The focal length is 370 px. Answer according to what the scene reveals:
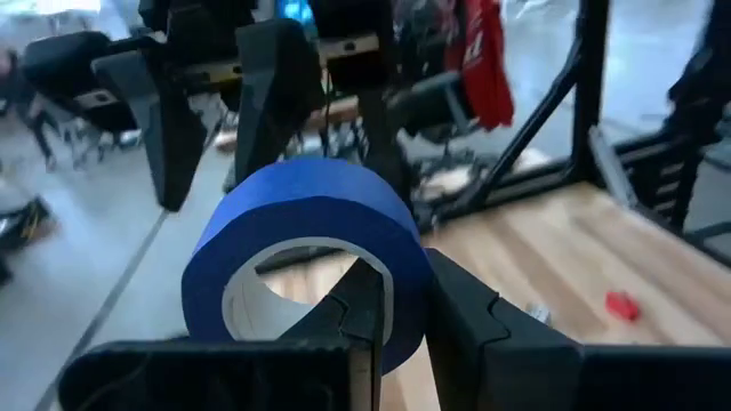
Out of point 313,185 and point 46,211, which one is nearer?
point 313,185

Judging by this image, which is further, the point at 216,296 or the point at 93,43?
the point at 93,43

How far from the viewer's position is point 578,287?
51.3 cm

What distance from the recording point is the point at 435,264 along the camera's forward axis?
0.093 meters

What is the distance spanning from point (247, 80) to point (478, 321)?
0.146 metres

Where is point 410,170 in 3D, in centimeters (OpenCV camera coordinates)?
(7.4, -6.7, 65.0)

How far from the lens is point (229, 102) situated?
22.4 cm

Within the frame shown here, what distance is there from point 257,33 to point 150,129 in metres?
0.064

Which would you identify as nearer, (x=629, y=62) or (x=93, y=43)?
(x=93, y=43)

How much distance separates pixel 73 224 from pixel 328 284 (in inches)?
157.70

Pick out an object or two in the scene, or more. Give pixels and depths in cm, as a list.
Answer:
- blue tape roll [305,257]: 71.4 cm

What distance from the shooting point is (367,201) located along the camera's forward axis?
3.26 inches

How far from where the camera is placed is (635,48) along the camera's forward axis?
403.5 cm

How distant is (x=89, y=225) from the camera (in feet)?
11.195

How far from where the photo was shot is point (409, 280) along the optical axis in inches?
3.45

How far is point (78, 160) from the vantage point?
16.897ft

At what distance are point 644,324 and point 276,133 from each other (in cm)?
49.5

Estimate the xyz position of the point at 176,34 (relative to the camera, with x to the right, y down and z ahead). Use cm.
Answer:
(-9.8, -8.9, 18.6)
